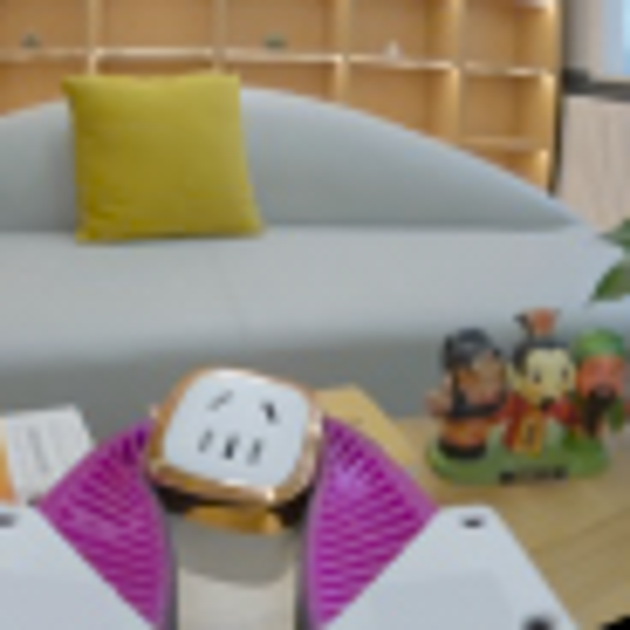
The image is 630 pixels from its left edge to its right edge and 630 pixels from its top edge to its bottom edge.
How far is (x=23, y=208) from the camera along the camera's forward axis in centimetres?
118.2

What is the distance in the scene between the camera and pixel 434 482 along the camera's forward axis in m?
0.483

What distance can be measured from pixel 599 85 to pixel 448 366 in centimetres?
279.7

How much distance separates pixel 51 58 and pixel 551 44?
2.476 m

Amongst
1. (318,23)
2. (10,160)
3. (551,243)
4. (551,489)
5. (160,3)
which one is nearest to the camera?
(551,489)

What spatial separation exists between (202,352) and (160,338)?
6.0 cm

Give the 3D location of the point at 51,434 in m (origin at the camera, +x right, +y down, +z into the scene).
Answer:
(-0.212, 0.108, 0.459)

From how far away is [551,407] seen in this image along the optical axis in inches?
19.07

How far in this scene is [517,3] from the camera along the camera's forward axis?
9.139 ft

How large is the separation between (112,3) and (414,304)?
7.147 feet

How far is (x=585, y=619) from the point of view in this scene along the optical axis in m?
0.328

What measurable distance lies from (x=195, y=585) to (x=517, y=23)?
3.268m

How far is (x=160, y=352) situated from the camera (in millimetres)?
804

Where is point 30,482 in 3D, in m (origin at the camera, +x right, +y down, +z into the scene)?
(-0.204, 0.136, 0.402)

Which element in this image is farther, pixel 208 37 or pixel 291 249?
pixel 208 37

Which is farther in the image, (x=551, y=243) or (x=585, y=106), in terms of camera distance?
(x=585, y=106)

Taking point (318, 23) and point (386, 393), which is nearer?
point (386, 393)

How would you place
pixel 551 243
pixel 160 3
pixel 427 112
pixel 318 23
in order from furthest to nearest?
pixel 427 112, pixel 318 23, pixel 160 3, pixel 551 243

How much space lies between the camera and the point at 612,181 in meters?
2.593

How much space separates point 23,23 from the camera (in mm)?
2241

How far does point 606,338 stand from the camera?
1.598 feet

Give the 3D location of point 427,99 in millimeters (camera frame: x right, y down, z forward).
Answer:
(599, -1071, 2885)

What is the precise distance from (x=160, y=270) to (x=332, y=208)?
497 mm
